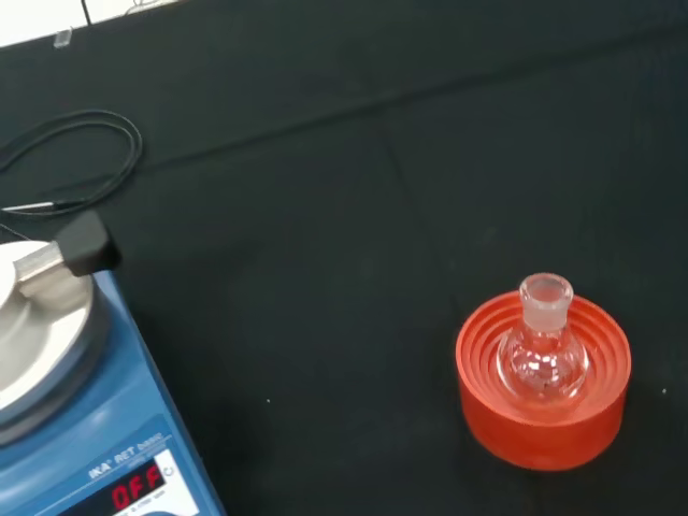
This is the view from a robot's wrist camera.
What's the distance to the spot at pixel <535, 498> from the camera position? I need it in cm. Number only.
36.6
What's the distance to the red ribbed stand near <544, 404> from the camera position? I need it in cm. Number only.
35.9
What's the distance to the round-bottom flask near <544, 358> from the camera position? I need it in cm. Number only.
36.0
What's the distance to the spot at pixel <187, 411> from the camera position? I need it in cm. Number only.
44.4
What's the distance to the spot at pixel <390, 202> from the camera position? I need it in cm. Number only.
54.8
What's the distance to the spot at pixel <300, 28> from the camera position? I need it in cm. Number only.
76.5
